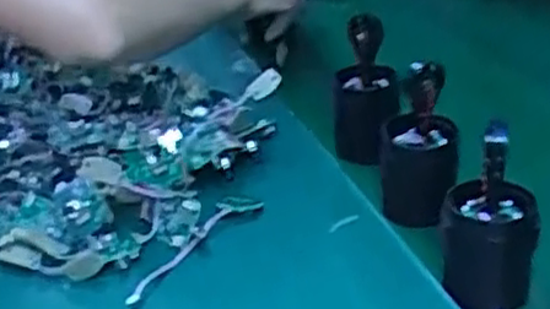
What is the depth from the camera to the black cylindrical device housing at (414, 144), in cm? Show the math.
Edges: (419, 62), (418, 228)
Actual size across the view: about 11.9 cm
Apparent size = sqrt((419 - 418)^2 + (228 - 62)^2) = 166 px
Focal length: about 850 px
Distance = focal length * actual size / apparent size = 850 * 11.9 / 166 = 60.9 cm
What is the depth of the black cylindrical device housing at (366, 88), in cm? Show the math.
Edges: (366, 12), (366, 165)
Actual size across the view: about 12.6 cm
Apparent size = 165 - 12 = 153 px
Distance = focal length * actual size / apparent size = 850 * 12.6 / 153 = 70.0 cm
